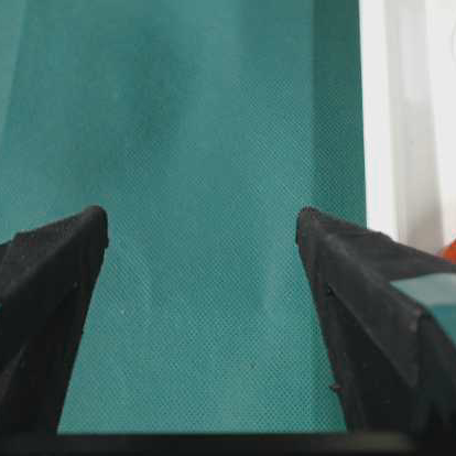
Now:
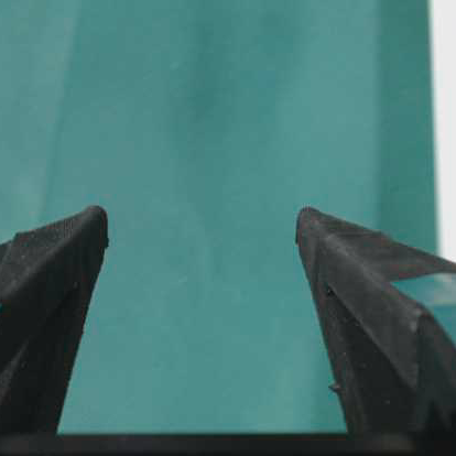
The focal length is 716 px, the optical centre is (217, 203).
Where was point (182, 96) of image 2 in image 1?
[119, 129]
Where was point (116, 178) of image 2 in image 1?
[56, 214]
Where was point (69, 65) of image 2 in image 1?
[8, 104]
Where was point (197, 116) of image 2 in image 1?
[135, 148]
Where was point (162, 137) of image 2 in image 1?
[101, 170]
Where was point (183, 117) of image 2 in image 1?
[121, 150]
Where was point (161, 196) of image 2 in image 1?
hidden
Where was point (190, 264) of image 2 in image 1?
[131, 295]
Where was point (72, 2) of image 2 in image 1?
[9, 42]
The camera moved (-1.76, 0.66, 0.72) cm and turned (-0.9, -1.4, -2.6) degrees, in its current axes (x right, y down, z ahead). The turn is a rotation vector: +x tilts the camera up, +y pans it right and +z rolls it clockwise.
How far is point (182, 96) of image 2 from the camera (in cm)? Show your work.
Same point in image 1: (119, 129)
Lens distortion: small
Corrected for the turn = (119, 129) rotated by (0.9, 1.4, 2.6) degrees = (140, 114)
Disparity in x = 140 - 182 = -42 px
Pixels from centre = 140 - 217 = -77 px
Depth = (focal length * move right - pixels from centre * move ahead) / disparity = (716 * (-1.76) - (-77) * 0.72) / (-42) = (-1260.16 - (-55.44)) / (-42) = -1204.72 / (-42) = 28.7 cm
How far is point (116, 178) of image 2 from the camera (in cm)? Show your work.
Same point in image 1: (56, 214)
Lens distortion: small
Corrected for the turn = (56, 214) rotated by (0.9, 1.4, 2.6) degrees = (74, 196)
Disparity in x = 74 - 116 = -42 px
Pixels from centre = 74 - 217 = -143 px
Depth = (focal length * move right - pixels from centre * move ahead) / disparity = (716 * (-1.76) - (-143) * 0.72) / (-42) = (-1260.16 - (-102.96)) / (-42) = -1157.2 / (-42) = 27.6 cm
